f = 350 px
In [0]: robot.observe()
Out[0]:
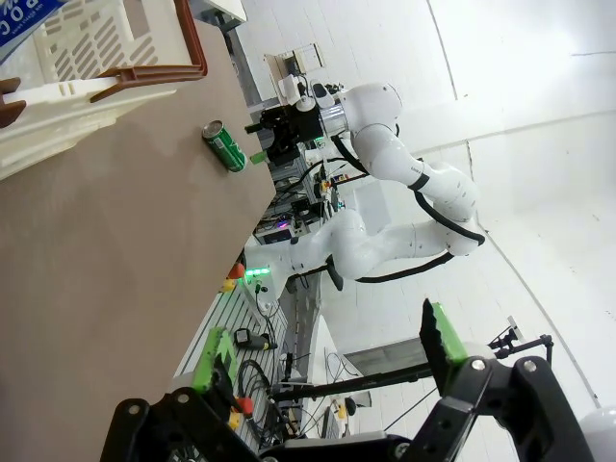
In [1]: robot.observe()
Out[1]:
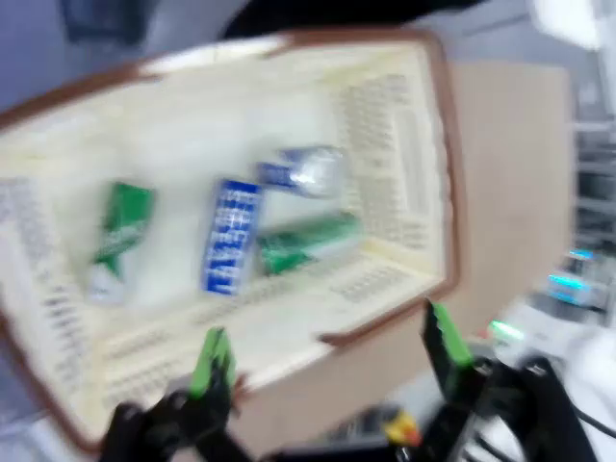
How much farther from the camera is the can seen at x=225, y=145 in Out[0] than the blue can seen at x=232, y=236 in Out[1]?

35.2 cm.

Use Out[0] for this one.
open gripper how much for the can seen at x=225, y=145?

About 5.5 cm.

